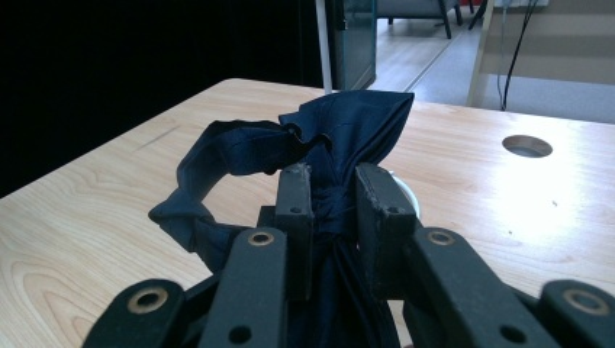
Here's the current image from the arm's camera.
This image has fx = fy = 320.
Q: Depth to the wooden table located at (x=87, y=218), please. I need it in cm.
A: 35
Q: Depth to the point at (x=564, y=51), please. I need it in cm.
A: 116
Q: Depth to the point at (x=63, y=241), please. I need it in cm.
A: 32
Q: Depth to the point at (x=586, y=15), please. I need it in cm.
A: 108
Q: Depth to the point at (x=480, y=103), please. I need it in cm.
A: 154
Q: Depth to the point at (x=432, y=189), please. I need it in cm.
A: 32
